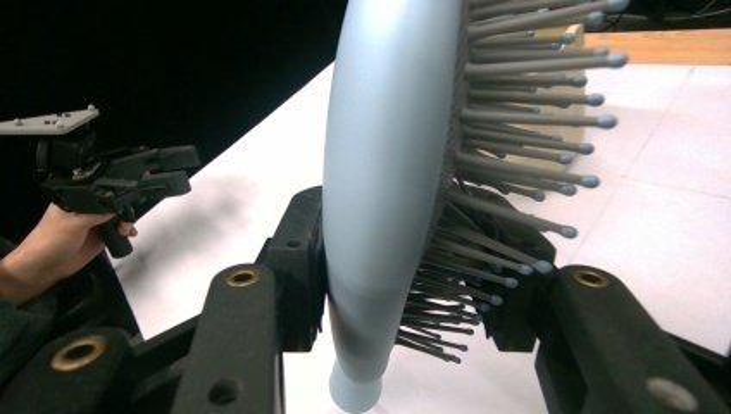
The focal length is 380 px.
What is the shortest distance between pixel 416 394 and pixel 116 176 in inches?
14.47

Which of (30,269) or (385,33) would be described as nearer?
(385,33)

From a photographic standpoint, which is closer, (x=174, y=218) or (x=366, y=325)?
(x=366, y=325)

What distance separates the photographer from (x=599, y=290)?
0.225 feet

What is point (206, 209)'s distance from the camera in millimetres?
489

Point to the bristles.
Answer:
(519, 173)

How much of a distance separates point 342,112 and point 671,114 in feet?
1.164

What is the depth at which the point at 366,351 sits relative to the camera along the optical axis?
89 millimetres

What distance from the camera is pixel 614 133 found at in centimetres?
31.1

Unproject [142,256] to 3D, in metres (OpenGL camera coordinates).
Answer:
(-0.280, -0.061, -0.470)

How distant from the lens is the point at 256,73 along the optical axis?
48.32 inches

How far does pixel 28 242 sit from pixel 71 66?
70.0cm

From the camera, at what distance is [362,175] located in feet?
0.199

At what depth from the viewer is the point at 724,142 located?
0.872 ft

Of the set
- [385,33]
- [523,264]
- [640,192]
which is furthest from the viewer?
[640,192]

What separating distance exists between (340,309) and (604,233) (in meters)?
0.242

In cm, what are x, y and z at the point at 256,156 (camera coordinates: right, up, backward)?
(-15.6, 7.5, -54.0)

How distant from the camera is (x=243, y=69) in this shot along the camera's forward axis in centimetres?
119.2
